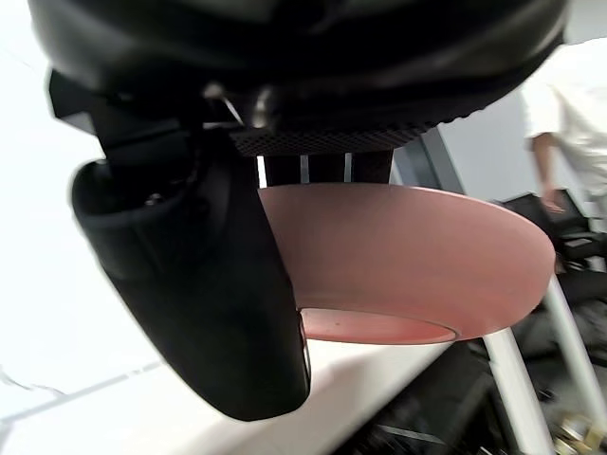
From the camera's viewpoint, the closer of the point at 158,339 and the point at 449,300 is the point at 158,339.
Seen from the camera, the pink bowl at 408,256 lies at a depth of 7.8 centimetres.
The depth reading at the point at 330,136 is 7.0 centimetres.
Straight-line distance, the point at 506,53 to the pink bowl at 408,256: 4.9 centimetres.
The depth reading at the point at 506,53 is 4.3 centimetres.
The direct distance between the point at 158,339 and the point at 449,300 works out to 7.9 centimetres.
